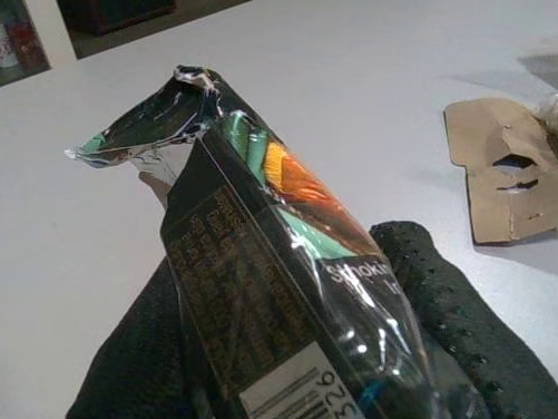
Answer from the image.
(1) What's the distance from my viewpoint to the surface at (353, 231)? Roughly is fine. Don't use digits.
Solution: six centimetres
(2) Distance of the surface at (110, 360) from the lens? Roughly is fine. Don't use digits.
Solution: six centimetres
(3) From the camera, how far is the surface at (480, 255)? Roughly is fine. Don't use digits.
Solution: twenty-two centimetres
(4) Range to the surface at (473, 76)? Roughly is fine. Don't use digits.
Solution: thirty-eight centimetres
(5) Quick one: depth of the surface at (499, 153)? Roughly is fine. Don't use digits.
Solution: twenty-eight centimetres
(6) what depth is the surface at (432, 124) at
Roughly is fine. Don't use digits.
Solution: thirty-two centimetres
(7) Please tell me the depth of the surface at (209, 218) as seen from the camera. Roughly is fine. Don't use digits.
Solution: seven centimetres
